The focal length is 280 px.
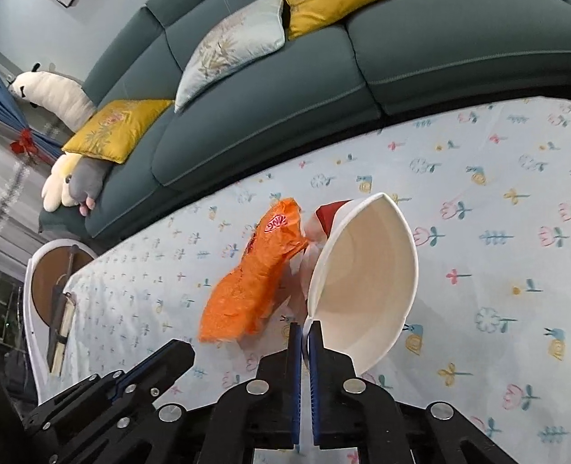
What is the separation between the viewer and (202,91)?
78.3 centimetres

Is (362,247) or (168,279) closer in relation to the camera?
(362,247)

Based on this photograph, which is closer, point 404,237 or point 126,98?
point 404,237

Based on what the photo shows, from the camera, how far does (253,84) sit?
0.64 m

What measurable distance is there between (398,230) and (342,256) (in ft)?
0.12

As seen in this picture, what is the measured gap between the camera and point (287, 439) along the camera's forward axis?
6.1 centimetres

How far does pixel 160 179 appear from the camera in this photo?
860mm

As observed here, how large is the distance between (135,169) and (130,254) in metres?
0.61

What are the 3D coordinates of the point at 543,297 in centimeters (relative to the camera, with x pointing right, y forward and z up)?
(15.9, 11.5, -3.5)

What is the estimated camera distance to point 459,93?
1.679ft

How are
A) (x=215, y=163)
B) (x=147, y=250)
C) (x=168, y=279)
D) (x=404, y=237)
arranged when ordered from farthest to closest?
(x=215, y=163) → (x=147, y=250) → (x=168, y=279) → (x=404, y=237)

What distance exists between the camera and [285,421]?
65 mm

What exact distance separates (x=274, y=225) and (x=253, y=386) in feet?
0.40

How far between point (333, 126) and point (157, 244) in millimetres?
503

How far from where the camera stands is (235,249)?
0.959 feet

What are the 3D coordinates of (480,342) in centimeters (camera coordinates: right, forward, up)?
(11.7, 12.8, -6.3)

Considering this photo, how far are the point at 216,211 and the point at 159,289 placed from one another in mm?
127

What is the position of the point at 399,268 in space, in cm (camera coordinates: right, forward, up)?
(5.9, 13.6, -1.8)

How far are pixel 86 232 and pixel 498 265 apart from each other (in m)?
1.61

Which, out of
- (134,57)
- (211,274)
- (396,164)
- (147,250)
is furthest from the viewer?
(134,57)

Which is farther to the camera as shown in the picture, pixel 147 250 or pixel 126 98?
pixel 126 98

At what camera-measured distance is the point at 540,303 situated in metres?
0.12

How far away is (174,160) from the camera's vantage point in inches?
31.53
